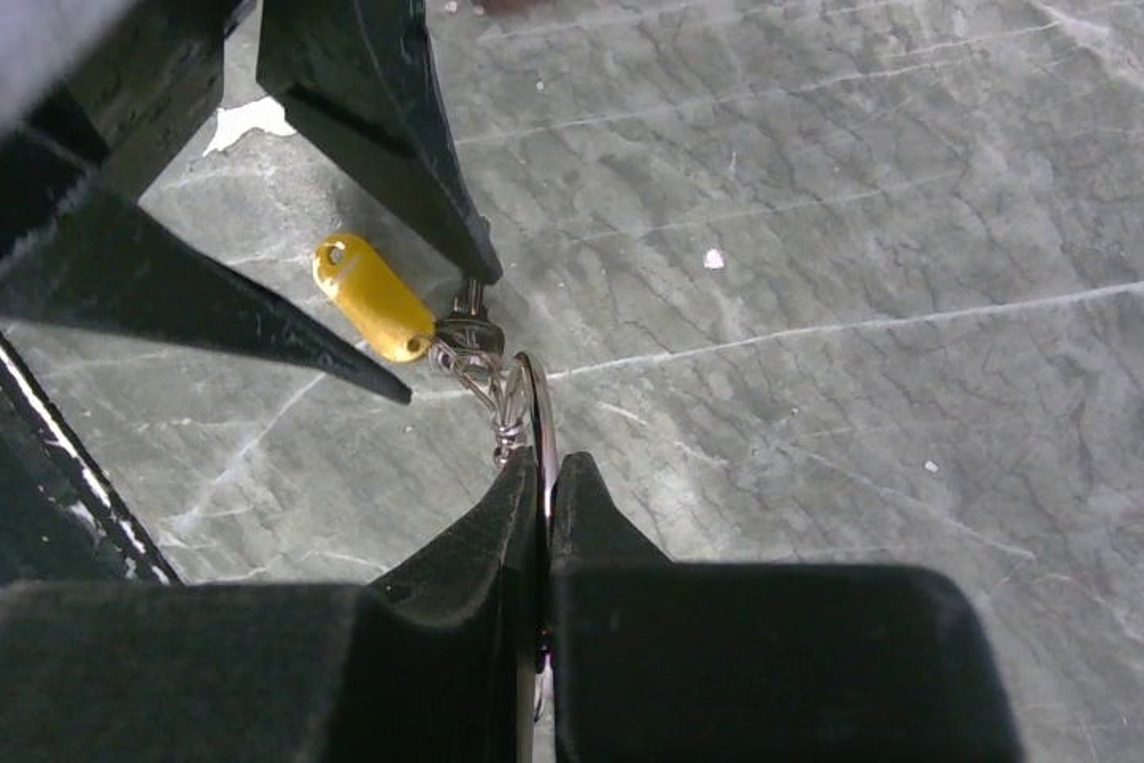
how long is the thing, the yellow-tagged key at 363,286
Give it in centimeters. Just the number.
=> 4.8
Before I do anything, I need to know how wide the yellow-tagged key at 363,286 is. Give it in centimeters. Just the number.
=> 2.0
